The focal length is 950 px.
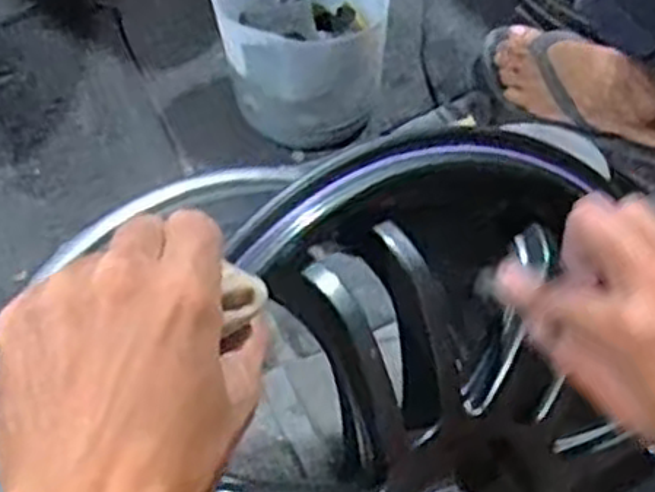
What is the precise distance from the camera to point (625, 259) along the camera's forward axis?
1.405 ft

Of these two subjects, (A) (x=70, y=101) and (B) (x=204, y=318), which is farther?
(A) (x=70, y=101)

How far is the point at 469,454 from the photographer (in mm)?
502

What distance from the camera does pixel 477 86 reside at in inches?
42.12

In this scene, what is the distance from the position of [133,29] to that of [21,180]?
25.2 centimetres

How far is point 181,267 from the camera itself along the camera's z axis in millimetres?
327

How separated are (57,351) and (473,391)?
0.239 metres

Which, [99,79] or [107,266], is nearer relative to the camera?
[107,266]

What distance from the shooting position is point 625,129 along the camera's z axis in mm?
983

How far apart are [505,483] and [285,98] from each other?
541mm

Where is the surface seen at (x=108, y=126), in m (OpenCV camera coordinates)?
(-0.241, -0.132, 1.048)

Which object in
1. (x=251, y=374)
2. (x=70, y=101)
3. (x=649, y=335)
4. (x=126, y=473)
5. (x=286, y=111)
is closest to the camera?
(x=126, y=473)

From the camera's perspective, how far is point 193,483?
30.9 centimetres

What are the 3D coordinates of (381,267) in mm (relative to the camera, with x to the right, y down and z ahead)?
(26, 10, 452)

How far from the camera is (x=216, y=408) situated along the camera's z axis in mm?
321

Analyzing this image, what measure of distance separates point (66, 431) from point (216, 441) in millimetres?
49

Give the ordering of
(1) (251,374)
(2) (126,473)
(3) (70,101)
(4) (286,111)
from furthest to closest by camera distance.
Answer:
1. (3) (70,101)
2. (4) (286,111)
3. (1) (251,374)
4. (2) (126,473)

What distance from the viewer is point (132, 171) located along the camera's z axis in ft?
3.303

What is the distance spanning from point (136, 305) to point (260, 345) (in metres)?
0.072

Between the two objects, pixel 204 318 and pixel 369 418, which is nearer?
pixel 204 318

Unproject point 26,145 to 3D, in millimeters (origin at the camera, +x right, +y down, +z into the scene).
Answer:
(-327, -110, 1039)

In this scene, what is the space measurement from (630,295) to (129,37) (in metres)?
0.854

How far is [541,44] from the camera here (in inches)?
40.49
